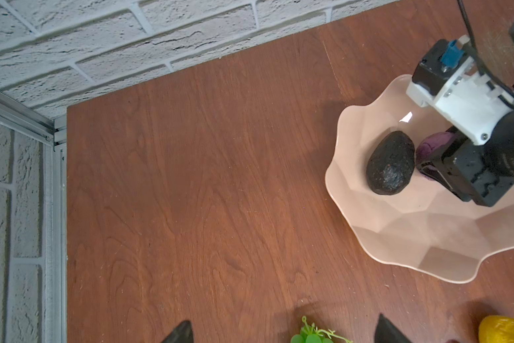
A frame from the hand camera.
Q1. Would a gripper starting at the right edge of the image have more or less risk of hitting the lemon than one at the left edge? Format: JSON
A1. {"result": "more"}

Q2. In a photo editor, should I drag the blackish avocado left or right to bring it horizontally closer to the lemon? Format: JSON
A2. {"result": "right"}

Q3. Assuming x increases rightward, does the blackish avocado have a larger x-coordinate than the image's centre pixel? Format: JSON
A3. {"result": "yes"}

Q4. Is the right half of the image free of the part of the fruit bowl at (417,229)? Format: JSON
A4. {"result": "no"}

